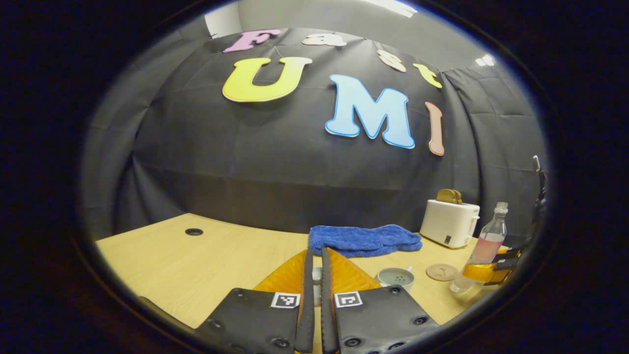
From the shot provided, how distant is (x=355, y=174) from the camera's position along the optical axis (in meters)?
0.53

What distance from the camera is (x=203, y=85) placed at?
1.417 feet

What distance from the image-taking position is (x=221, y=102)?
0.45 m

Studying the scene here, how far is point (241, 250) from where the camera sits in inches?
12.79

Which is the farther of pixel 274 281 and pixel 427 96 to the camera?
pixel 427 96

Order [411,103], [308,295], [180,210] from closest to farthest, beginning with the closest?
[308,295] → [180,210] → [411,103]

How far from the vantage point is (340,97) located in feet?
1.69

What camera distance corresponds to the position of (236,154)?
0.48 m

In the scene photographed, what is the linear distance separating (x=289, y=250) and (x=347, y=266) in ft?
1.07

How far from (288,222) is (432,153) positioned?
0.71 m

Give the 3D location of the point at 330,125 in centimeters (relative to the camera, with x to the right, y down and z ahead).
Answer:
(5.9, -21.7, 51.3)

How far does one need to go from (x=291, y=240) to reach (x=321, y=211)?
15.3 centimetres

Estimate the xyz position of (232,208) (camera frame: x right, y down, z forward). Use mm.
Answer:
(-289, 110, 494)

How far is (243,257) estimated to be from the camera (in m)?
0.29

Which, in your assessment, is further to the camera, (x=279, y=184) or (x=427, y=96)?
(x=427, y=96)

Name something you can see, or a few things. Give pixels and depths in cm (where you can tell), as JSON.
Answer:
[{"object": "round coaster", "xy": [441, 272]}, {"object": "bottle", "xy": [486, 244]}, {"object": "folded blue towel", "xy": [364, 239], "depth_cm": 42.6}, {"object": "wooden table", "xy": [197, 265], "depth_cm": 20.0}, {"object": "teapot lid", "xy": [317, 281], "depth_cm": 8.4}]

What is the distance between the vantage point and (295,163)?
0.51 m

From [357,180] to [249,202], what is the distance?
15.14 inches
